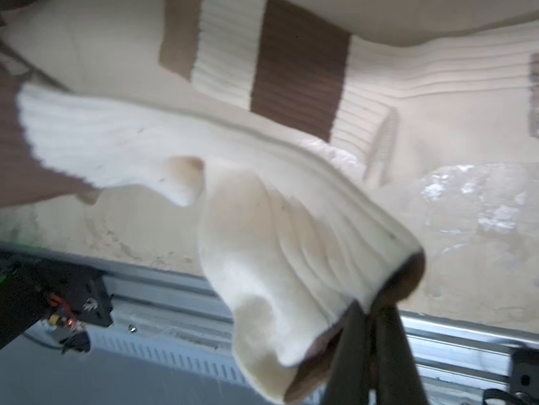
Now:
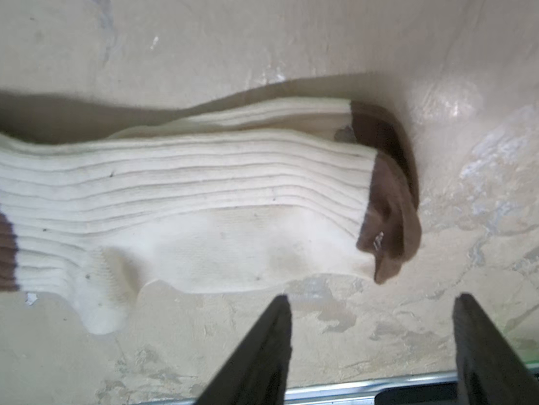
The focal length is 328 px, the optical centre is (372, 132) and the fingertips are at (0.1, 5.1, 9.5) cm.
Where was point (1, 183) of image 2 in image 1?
[349, 63]
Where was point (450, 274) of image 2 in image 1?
out of view
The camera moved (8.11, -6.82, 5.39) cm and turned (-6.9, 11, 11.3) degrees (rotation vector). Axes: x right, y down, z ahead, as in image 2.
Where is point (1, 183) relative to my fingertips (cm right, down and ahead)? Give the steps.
In image 1: (349, 63)
Lens distortion: small
Without the rotation = (349, 63) rotated by (6.9, -11, -11.3) degrees = (264, 30)
Shift in x = 264 − 1 = 263 px
Pixels from centre = 264 − 372 = -108 px
Depth = (focal length × move right − pixels from centre × move ahead) ÷ shift = (328 × 8.11 − (-108) × 5.39) ÷ 263 = (2660.08 − (-582.12)) ÷ 263 = 3242.2 ÷ 263 = 12.3 cm
Right of the camera = (x − centre x) × depth ÷ focal length = (1 − 372) × 12.3 ÷ 328 = -13.9 cm
Down from the camera = (y − centre y) × depth ÷ focal length = (183 − 132) × 12.3 ÷ 328 = 1.9 cm
Offset = (right, down, depth) − fingertips = (-13.9, 1.9, 12.3) − (0.1, 5.1, 9.5) = (-14.0, -3.2, 2.8) cm
Between the fingers? no
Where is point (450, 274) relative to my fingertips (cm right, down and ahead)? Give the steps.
In image 1: out of view, so can't triangulate
Estimated depth ≈ 17.6 cm
Right of the camera ≈ 4.2 cm
Down from the camera ≈ 7.1 cm
Offset = (right, down, depth) − fingertips = (4.2, 7.1, 17.6) − (0.1, 5.1, 9.5) = (4.1, 2.0, 8.1) cm
Between the fingers? no
